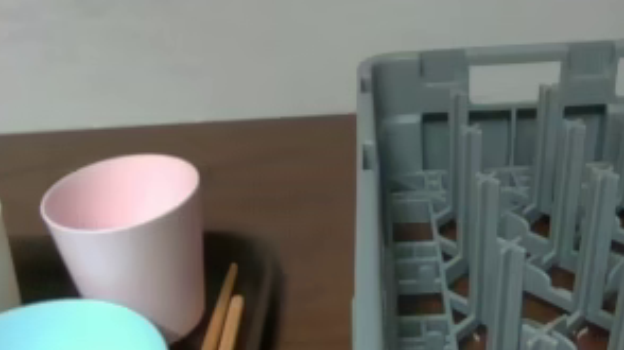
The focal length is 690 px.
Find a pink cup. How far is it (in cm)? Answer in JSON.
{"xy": [124, 204], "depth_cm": 37.6}
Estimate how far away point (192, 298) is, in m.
0.372
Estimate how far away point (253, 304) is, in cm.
39.2
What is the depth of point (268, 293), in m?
0.398
